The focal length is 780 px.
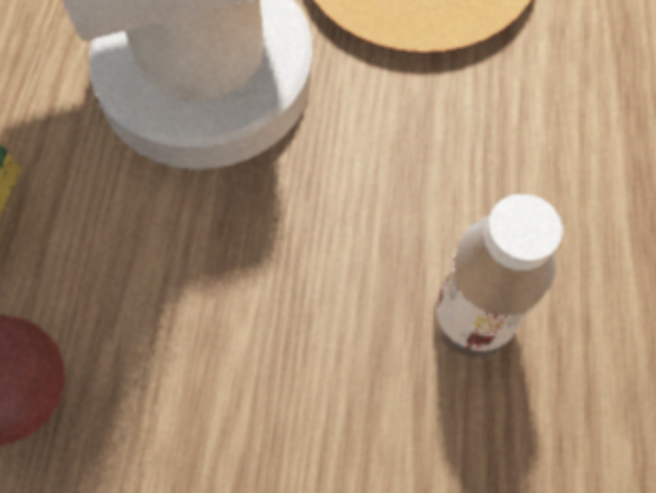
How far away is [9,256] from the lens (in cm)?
46.4

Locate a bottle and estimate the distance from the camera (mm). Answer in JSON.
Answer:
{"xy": [497, 277], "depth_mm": 350}

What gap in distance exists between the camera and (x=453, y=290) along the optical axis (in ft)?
1.27

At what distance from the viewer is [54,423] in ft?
1.40

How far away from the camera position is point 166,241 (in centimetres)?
46.9

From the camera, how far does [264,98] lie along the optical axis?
1.533 ft

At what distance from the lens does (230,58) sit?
0.44 m

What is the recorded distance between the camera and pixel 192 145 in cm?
45.8
